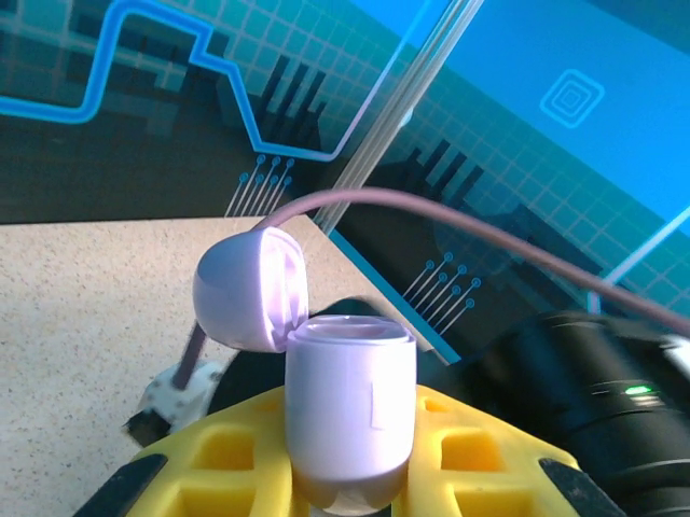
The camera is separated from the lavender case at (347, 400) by 6cm.
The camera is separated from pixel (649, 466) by 12cm.
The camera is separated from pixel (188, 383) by 21cm.
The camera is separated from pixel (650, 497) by 12cm.
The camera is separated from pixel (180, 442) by 7cm.
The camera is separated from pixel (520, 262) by 75cm.
